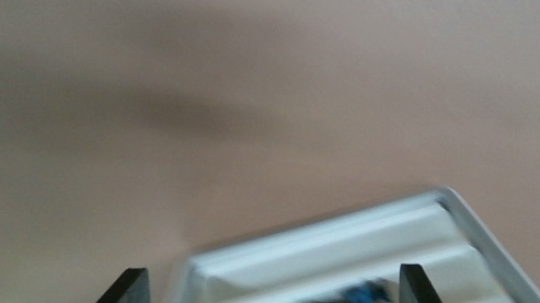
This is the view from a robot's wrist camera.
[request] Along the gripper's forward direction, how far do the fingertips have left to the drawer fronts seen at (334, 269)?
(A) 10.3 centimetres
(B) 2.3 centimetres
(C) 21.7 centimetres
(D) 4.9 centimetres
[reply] (C) 21.7 centimetres
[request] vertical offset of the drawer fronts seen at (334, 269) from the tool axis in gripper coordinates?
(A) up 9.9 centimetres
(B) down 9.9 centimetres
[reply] (B) down 9.9 centimetres
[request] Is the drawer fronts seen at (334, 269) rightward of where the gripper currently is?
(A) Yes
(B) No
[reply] (A) Yes
